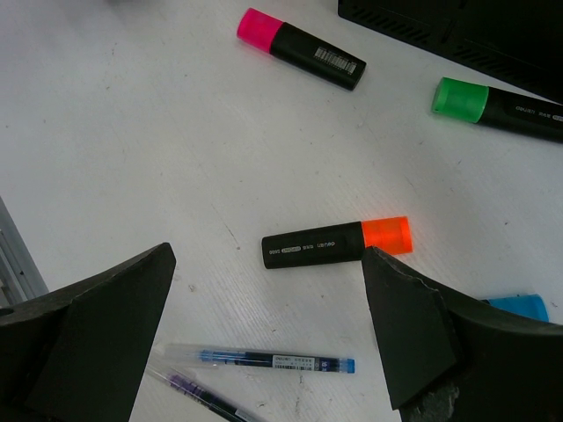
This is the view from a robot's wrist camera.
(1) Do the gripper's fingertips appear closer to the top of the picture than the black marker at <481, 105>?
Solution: No
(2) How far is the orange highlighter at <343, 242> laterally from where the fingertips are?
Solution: Right 4.9 cm
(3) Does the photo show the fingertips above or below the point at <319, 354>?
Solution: Above
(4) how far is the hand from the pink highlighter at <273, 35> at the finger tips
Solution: ~19.5 cm
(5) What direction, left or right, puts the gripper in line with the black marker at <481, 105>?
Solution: Right
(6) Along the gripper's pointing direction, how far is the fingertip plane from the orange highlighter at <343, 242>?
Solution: ~5.7 cm
